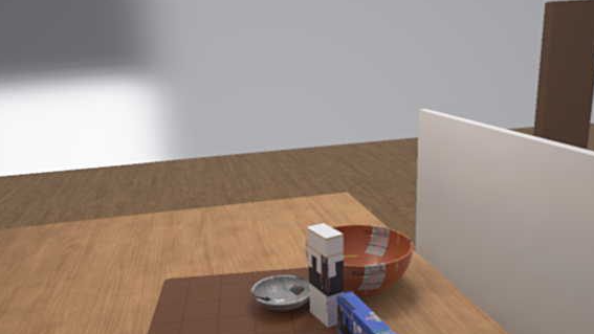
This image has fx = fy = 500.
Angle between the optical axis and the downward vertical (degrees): 76
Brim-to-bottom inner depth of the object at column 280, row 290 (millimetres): 19
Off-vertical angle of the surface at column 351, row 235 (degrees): 12
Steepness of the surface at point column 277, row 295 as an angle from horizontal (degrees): 2
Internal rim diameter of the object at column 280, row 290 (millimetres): 93
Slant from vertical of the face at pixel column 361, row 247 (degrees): 30
